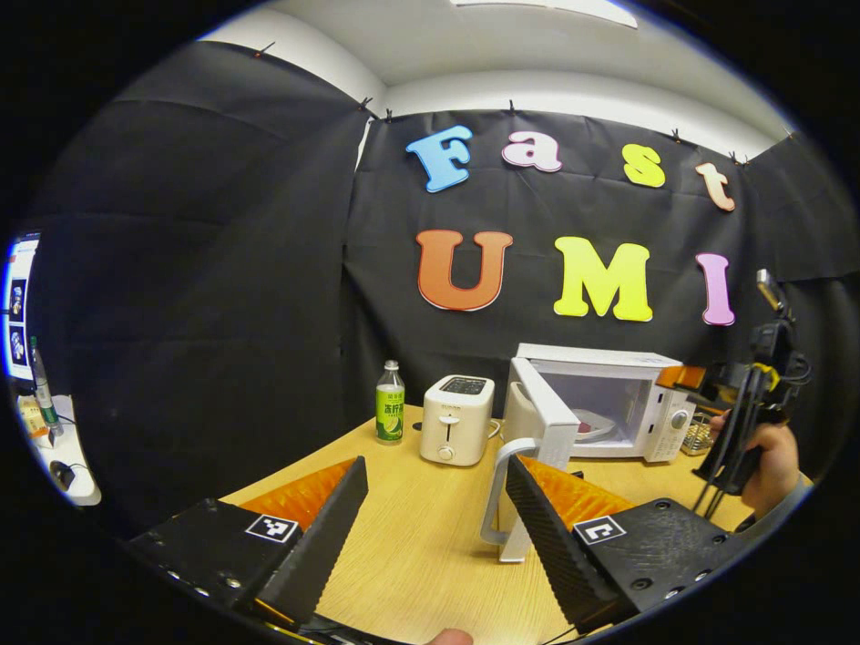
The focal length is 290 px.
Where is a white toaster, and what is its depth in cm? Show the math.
Pixel: (460, 397)
Endpoints: (422, 416), (488, 424)
Apparent span = √((488 - 422)² + (424 - 416)²) = 66 px
Physical span ≈ 11.9 cm
Distance from the camera = focal length · physical span / apparent span = 290 · 11.9 / 66 = 52.3 cm
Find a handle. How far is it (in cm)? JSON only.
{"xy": [488, 536], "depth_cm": 23.4}
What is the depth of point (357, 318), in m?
0.94
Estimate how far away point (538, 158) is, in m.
0.86
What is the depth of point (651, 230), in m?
0.78
